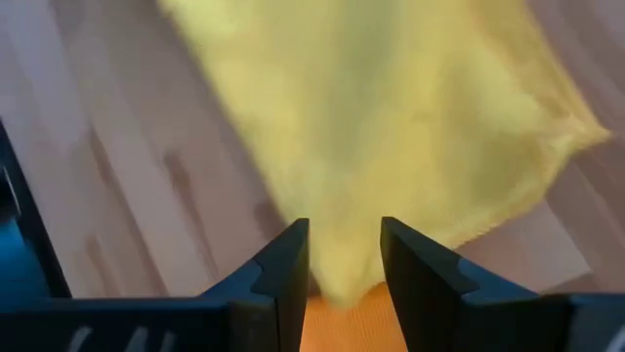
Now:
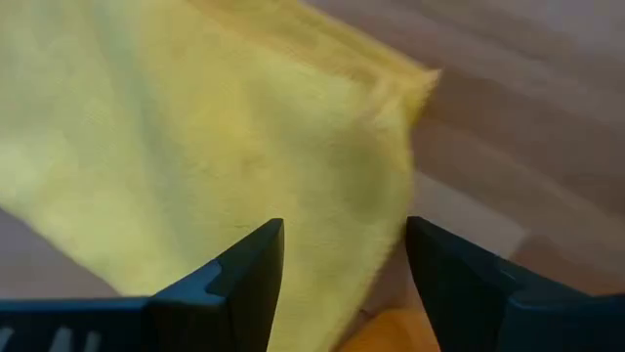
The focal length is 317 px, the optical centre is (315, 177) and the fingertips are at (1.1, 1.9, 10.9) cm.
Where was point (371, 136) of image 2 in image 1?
[538, 147]
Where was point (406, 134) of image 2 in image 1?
[564, 158]
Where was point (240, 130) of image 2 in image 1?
[426, 89]
